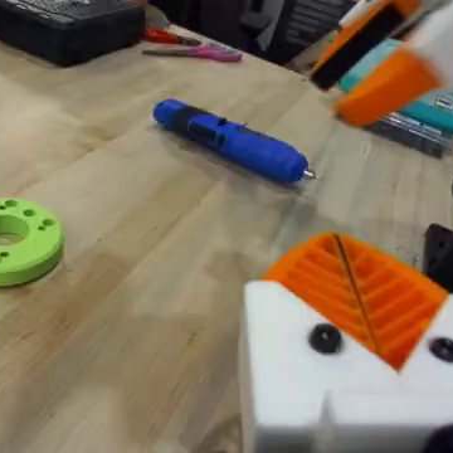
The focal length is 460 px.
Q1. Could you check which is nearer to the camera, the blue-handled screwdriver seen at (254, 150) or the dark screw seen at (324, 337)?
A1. Of the blue-handled screwdriver seen at (254, 150) and the dark screw seen at (324, 337), the lower depth value goes to the dark screw.

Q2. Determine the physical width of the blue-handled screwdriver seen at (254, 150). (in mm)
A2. The estimated width of the blue-handled screwdriver seen at (254, 150) is 41 mm.

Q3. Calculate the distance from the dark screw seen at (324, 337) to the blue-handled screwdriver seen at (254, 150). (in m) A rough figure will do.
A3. The segment joining the dark screw seen at (324, 337) and the blue-handled screwdriver seen at (254, 150) has a length of 0.45 m.

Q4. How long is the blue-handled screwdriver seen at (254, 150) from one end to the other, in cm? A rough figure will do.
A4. Measured end to end, the blue-handled screwdriver seen at (254, 150) is approximately 22 cm.

